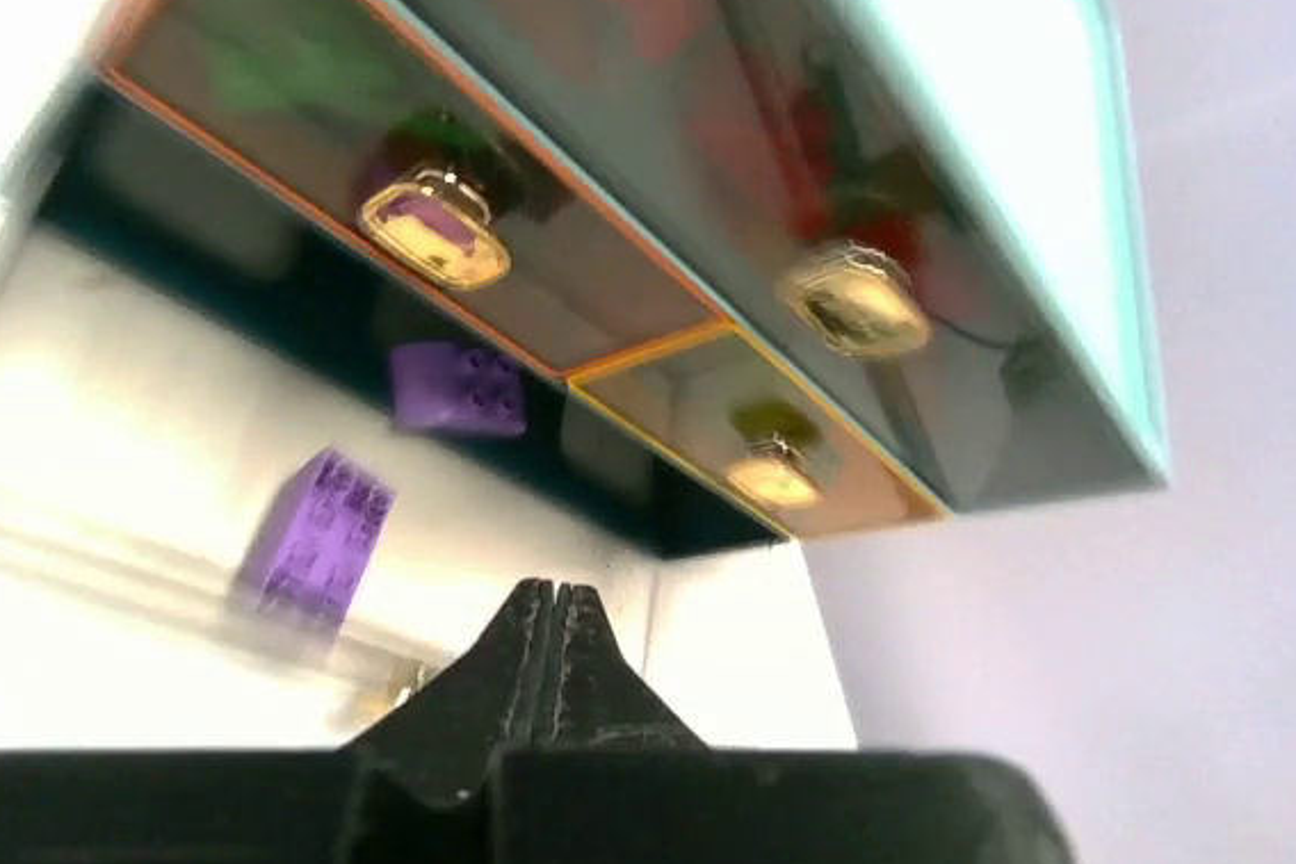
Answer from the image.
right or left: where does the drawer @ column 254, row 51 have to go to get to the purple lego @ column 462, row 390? Right
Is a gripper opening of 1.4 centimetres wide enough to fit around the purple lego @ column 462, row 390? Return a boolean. False
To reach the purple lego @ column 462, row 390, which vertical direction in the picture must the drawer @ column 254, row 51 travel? Down
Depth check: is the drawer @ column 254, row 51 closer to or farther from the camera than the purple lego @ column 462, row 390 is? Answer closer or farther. Closer
